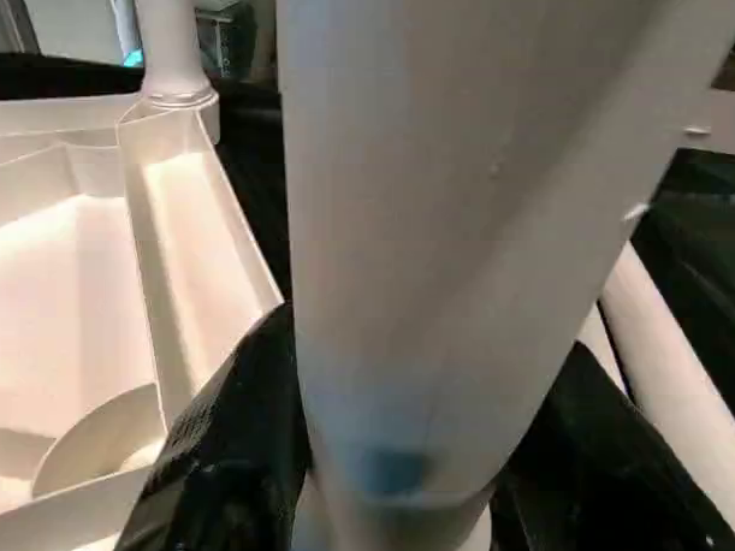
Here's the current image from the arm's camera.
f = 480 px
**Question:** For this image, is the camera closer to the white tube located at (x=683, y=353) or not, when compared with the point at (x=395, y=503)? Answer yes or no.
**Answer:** No

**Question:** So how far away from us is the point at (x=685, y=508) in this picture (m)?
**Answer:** 0.057m

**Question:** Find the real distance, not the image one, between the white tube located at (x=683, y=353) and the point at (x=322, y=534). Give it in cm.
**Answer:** 17.0cm

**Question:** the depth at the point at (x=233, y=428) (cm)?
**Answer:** 6.5cm

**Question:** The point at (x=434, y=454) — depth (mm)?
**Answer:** 70mm

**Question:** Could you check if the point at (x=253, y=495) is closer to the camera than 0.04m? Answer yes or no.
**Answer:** No

